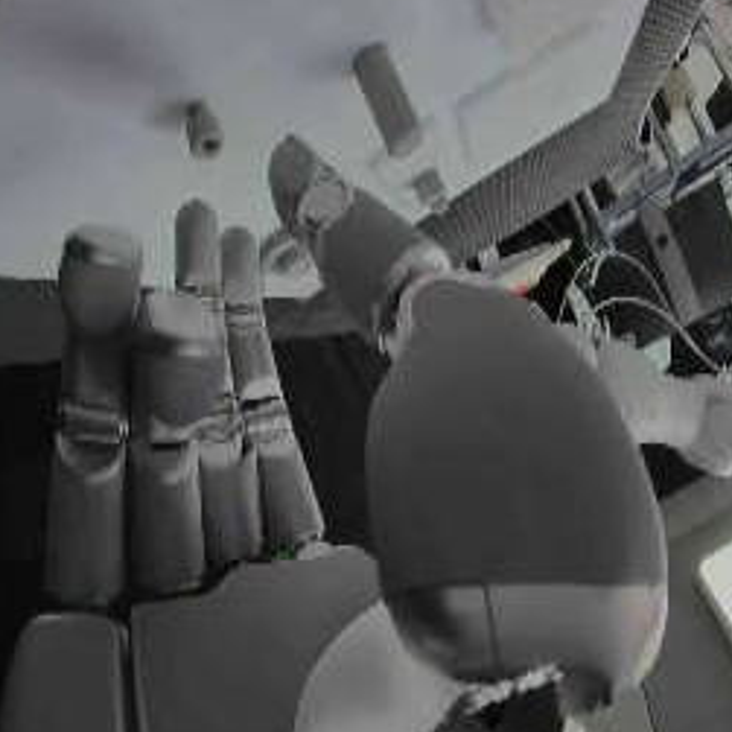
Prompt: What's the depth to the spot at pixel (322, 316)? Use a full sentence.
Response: The spot at pixel (322, 316) has a depth from the camera of 60.2 centimeters.

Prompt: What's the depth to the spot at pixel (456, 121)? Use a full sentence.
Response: The spot at pixel (456, 121) has a depth from the camera of 24.7 centimeters.

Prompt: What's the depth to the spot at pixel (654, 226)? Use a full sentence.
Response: The spot at pixel (654, 226) has a depth from the camera of 100.3 centimeters.

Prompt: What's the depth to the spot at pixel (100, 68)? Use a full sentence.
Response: The spot at pixel (100, 68) has a depth from the camera of 9.0 centimeters.

